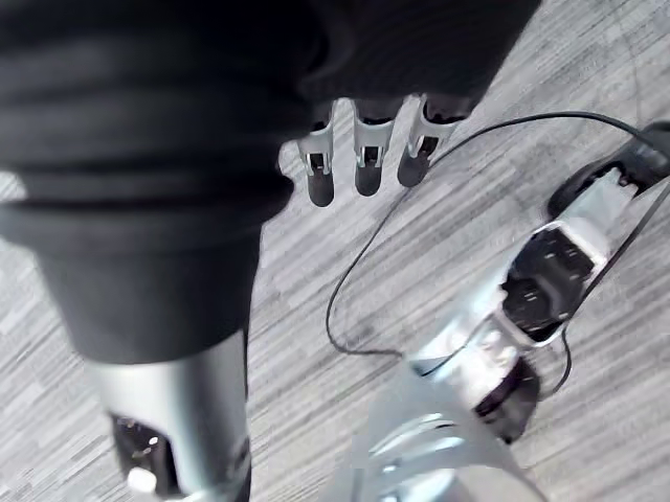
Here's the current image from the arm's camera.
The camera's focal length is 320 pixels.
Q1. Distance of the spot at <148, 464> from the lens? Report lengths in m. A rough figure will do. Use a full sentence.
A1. The camera is separated from the spot at <148, 464> by 0.07 meters.

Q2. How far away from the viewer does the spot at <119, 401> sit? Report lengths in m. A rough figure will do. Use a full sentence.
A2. The spot at <119, 401> has a depth from the camera of 0.06 meters.

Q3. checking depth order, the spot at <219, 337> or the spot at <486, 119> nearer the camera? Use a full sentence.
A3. Of the spot at <219, 337> and the spot at <486, 119>, the camera is closer to the spot at <219, 337>.

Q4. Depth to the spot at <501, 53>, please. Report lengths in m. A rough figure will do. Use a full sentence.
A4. The spot at <501, 53> appears at a camera distance of 0.07 meters.

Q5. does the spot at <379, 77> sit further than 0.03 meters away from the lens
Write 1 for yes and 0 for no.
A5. 1

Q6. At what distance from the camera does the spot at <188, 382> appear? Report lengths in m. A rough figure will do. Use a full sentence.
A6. The spot at <188, 382> lies at roughly 0.06 meters from the camera.

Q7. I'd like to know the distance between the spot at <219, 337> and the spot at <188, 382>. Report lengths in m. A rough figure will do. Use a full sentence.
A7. The vector from the spot at <219, 337> to the spot at <188, 382> has a length of 0.01 meters.

